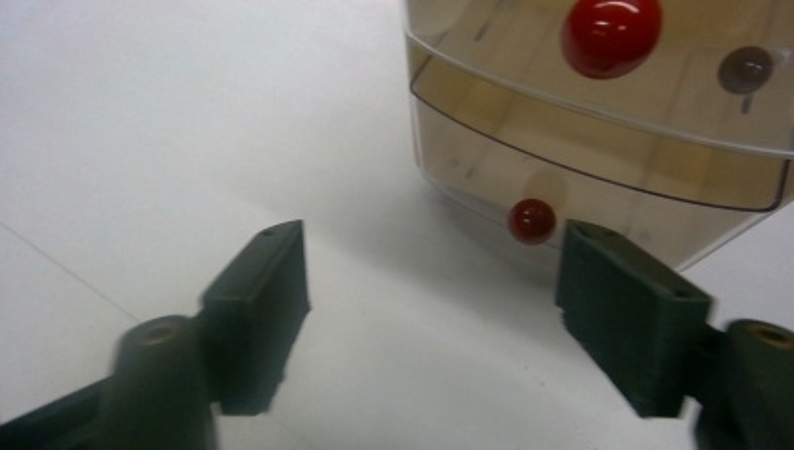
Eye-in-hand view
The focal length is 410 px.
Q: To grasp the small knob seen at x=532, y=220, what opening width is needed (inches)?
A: about 0.7 inches
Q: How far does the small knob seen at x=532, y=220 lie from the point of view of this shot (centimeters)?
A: about 15.0 centimeters
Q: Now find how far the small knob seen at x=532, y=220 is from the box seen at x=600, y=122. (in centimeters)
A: about 10.0 centimeters
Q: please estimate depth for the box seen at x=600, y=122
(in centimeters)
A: about 21.3 centimeters
